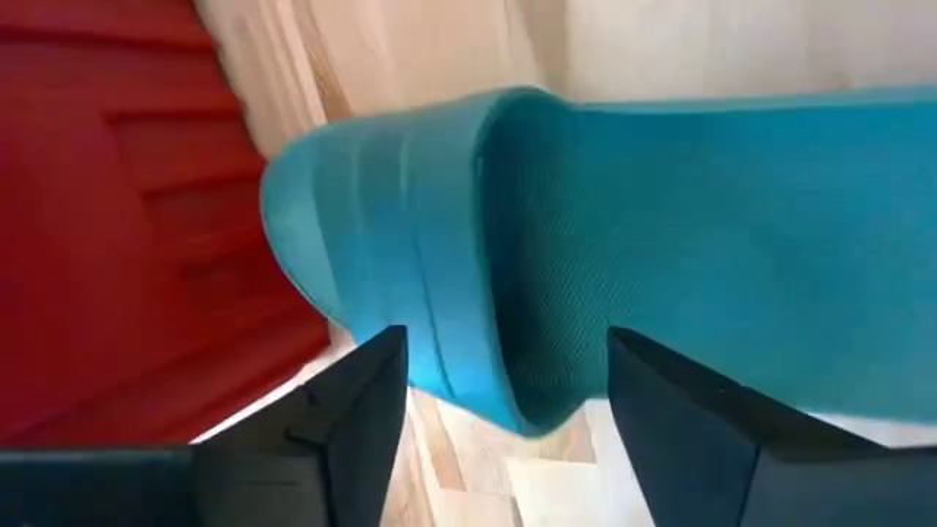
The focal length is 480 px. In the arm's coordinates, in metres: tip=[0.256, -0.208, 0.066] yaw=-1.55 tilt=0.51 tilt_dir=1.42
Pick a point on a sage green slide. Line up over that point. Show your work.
Sage green slide: pixel (586, 220)
Going straight down, the gripper lands at: (586, 285)
Gap right in the image ~ -0.002 m
Gap up in the image ~ 0.022 m
Image right, in the arm's axes = (cos(yaw), sin(yaw)) = (cos(-1.55), sin(-1.55)) = (0.021, -1.000)
Image up, in the arm's axes = (-sin(yaw), cos(yaw)) = (1.000, 0.021)
Move = gap right * image right + gap up * image up = -0.002 * (0.021, -1.000) + 0.022 * (1.000, 0.021) = (0.022, 0.002) m
New position = tip + move = (0.256, -0.208) + (0.022, 0.002) = (0.278, -0.206) m
Length of the move = sqrt(0.022**2 + 0.002**2) = 0.022 m
Lined up before the move (within 0.02 m)? 0.022 >= 0.02, so no
